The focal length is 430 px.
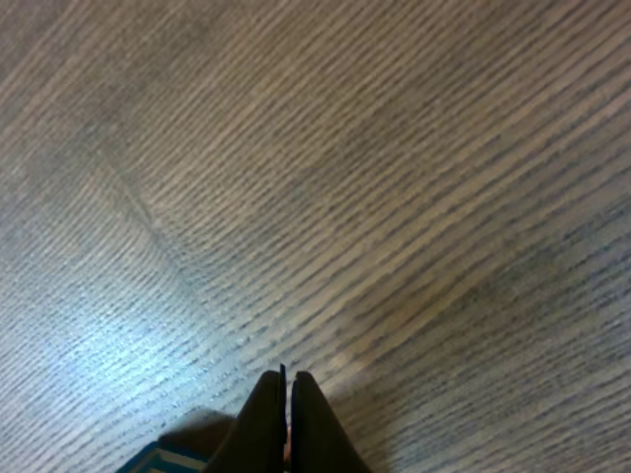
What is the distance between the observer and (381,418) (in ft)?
0.378

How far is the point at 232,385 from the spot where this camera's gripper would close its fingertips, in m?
0.037

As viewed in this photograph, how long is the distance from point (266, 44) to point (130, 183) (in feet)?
0.192

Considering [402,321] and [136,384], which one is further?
[136,384]

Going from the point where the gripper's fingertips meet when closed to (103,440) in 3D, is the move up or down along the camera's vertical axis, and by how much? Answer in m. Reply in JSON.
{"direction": "down", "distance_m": 0.034}

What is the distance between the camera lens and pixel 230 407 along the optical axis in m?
0.126

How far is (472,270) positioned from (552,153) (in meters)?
0.033

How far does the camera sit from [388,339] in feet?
0.373

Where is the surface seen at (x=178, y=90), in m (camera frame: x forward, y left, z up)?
(0.124, 0.041, 0.044)

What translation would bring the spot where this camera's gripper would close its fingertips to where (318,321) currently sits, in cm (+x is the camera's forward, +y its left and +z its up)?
(2.3, -0.7, 1.1)

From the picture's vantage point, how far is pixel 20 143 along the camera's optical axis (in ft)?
0.454

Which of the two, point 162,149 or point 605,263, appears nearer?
point 605,263

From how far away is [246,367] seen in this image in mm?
124

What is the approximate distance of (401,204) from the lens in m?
0.111

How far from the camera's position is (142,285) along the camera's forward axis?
130 mm

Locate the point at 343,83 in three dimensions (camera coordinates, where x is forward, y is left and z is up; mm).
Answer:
(113, -7, 40)

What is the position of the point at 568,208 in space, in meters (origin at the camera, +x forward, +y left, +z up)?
(0.103, -0.059, 0.007)

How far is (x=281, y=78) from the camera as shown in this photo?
11.6cm

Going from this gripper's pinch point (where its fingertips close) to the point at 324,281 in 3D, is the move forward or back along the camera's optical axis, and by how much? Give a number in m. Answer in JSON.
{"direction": "forward", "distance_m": 0.022}

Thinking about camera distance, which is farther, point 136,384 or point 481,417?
point 136,384

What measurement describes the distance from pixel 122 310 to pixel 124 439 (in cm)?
4.3

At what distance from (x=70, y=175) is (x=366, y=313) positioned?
10.4 cm

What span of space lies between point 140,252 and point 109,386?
4.6 cm

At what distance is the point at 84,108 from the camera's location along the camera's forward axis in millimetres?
132

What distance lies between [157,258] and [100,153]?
3.9 cm
